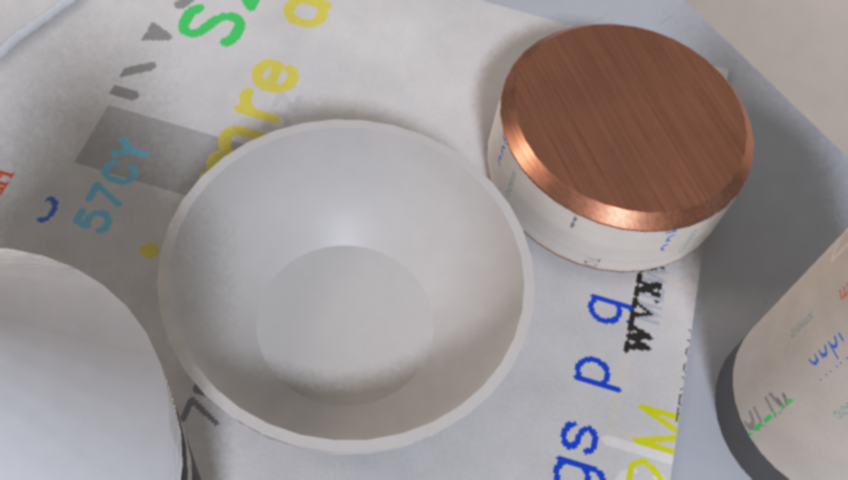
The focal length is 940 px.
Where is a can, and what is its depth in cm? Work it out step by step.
Location: (618, 146)
Edge pixels: (495, 115), (744, 182)
Apparent size = √((744 - 495)² + (182 - 115)²) = 258 px
Actual size ≈ 8.2 cm
Depth = focal length × actual size / apparent size = 940 × 8.2 / 258 = 29.9 cm
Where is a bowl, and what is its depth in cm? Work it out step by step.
Location: (345, 286)
Edge pixels: (205, 173), (486, 397)
Apparent size = √((486 - 205)² + (397 - 173)²) = 359 px
Actual size ≈ 10.4 cm
Depth = focal length × actual size / apparent size = 940 × 10.4 / 359 = 27.2 cm
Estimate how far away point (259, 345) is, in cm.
28.6
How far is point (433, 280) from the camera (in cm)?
30.0
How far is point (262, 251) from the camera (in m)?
0.296
